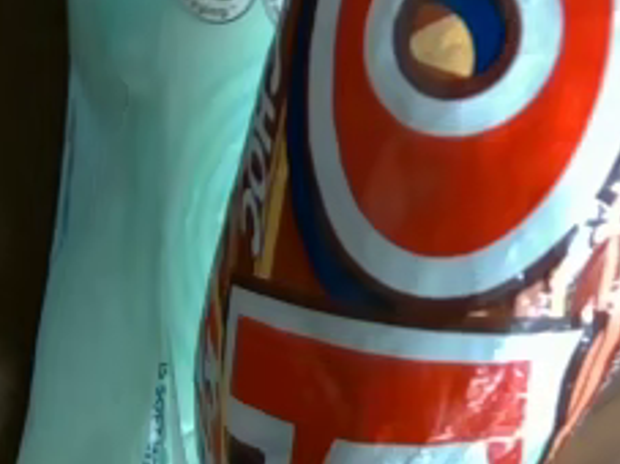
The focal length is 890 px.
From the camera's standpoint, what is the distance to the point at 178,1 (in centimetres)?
11.5

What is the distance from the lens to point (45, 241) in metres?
0.14

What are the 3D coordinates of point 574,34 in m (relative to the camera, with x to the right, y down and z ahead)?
(0.014, -0.010, 0.048)

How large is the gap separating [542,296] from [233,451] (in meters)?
0.02

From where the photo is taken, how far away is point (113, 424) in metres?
0.12

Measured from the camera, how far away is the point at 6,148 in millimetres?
140

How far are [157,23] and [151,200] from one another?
2.3cm

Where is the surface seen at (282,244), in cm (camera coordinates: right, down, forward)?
(-0.2, 0.1, 5.3)

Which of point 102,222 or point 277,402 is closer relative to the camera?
point 277,402

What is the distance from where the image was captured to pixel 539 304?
0.05 m

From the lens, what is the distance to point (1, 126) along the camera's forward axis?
140mm

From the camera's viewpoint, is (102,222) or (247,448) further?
(102,222)

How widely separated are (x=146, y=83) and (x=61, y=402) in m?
0.05

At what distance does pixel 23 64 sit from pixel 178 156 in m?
0.04

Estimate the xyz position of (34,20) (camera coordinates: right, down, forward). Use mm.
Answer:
(-44, -33, 141)

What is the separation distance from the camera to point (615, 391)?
22.3 centimetres

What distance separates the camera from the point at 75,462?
0.403ft

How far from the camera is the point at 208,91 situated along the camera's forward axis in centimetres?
11.7
